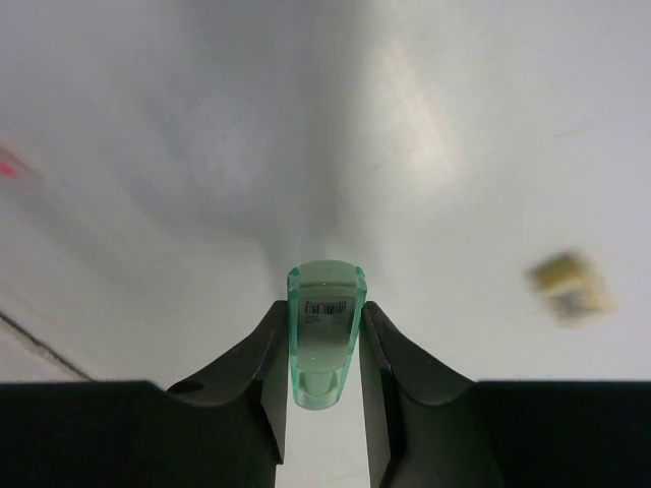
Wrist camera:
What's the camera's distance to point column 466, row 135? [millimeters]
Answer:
155 millimeters.
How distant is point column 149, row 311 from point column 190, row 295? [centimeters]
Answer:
2.5 centimeters.
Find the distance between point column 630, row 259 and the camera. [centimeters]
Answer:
19.1 centimeters.
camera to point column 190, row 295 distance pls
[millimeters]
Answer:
195 millimeters.
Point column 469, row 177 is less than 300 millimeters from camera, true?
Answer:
Yes.
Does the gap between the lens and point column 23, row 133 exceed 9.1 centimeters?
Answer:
Yes.
